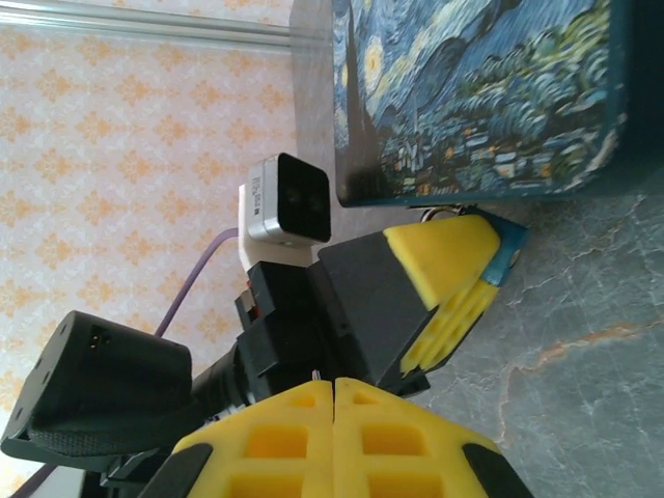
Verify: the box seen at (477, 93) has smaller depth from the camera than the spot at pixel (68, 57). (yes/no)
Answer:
Yes.
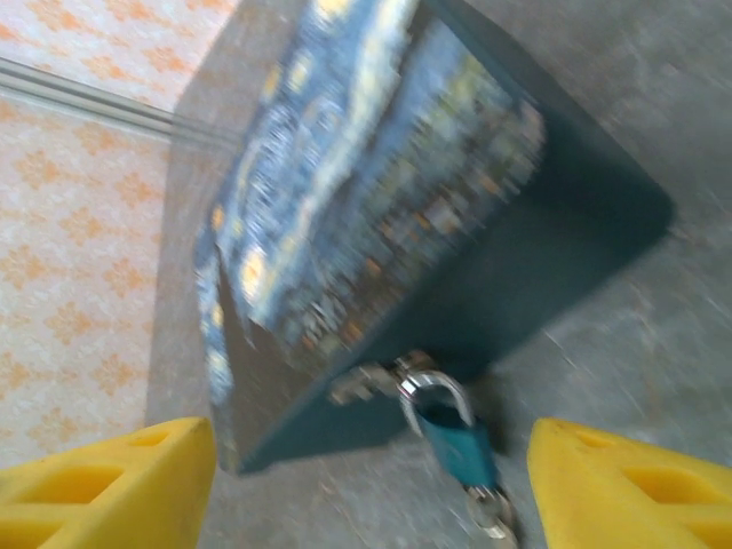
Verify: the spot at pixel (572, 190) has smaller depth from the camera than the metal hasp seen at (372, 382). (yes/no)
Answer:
Yes.
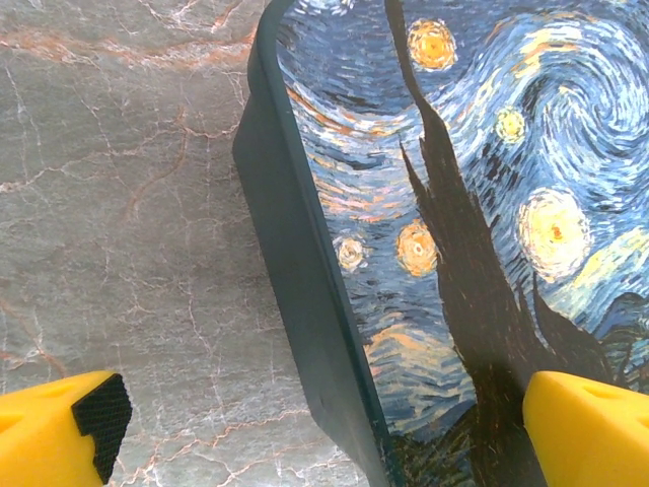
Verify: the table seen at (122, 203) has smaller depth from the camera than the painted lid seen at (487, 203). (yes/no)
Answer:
No.
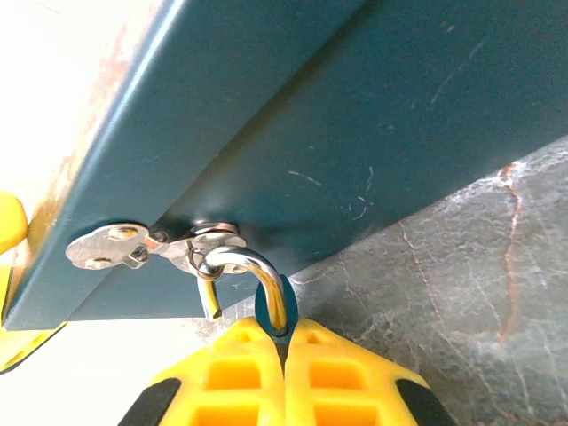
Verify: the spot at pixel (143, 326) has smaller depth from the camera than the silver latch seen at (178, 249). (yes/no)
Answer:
No.
